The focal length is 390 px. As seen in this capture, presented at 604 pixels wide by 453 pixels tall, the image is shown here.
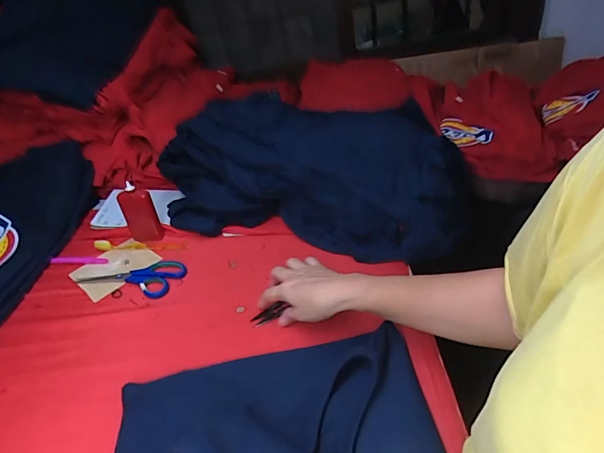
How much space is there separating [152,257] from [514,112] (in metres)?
0.872

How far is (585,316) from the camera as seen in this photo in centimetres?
21.2

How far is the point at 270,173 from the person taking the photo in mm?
690

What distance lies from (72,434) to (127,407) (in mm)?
71

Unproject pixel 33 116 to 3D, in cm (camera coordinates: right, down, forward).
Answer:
(-57.0, -23.4, 81.9)

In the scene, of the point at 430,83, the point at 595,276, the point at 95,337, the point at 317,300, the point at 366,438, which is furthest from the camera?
the point at 430,83

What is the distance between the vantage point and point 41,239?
72.8 cm

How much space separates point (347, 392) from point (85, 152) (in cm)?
78.0

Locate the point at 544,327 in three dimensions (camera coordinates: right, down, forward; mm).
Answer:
(152, 63, 242)

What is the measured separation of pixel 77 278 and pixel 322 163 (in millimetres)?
468

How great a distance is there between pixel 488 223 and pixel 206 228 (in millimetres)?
662

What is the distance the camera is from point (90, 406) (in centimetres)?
47.4

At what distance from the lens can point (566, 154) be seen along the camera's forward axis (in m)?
0.927

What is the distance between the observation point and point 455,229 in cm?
64.8

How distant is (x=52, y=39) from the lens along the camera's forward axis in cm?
101.3

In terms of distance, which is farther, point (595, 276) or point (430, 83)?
point (430, 83)

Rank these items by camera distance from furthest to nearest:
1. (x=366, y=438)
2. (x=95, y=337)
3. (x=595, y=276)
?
(x=95, y=337) → (x=366, y=438) → (x=595, y=276)

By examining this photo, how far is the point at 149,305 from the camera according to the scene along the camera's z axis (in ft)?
1.958

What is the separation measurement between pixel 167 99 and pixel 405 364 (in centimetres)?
91.4

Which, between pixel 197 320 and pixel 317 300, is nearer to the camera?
pixel 317 300

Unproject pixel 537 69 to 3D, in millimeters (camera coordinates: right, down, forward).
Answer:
(669, -445, 1096)

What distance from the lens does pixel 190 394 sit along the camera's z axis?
44.9 centimetres

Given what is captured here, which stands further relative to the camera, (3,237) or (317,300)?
(3,237)
